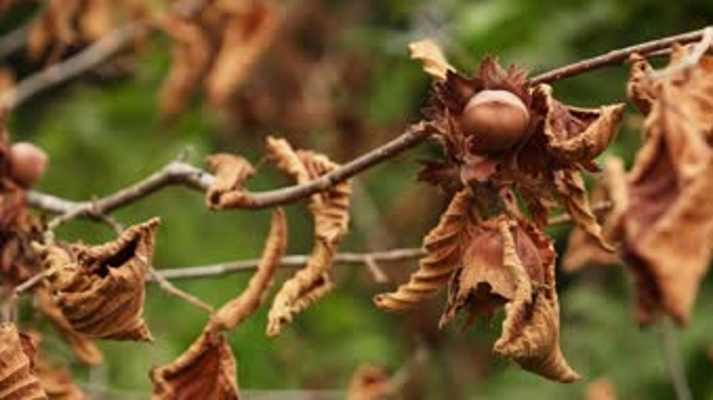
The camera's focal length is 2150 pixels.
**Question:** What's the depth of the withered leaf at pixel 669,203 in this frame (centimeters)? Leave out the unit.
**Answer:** 44.9

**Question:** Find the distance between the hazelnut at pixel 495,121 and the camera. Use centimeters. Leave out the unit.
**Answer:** 53.0

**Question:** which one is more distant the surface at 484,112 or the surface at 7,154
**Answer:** surface at 7,154

